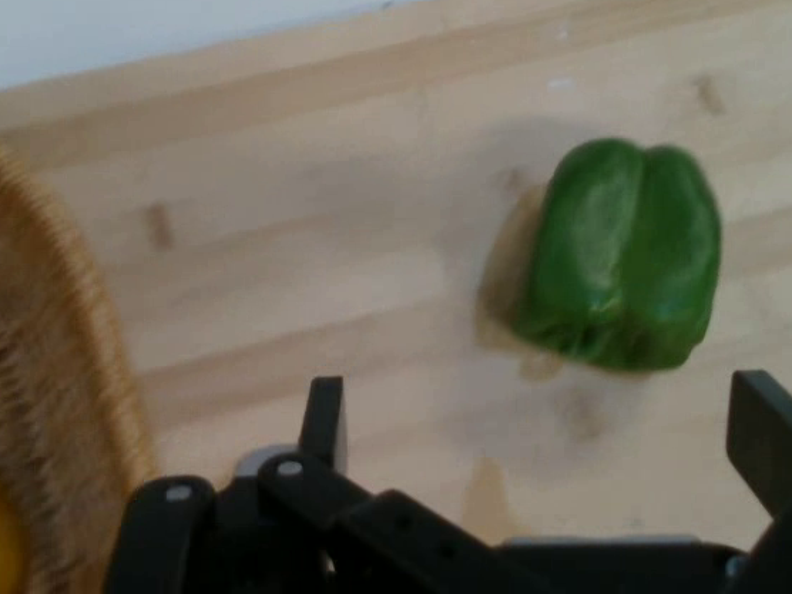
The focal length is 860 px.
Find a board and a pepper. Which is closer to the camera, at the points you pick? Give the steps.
Board: at (314, 237), depth ≈ 36.5 cm
Pepper: at (620, 258), depth ≈ 29.8 cm
Depths: 29.8 < 36.5
Closer to the camera: pepper
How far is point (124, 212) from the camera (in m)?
0.366
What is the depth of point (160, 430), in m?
0.338
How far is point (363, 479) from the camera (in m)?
0.335
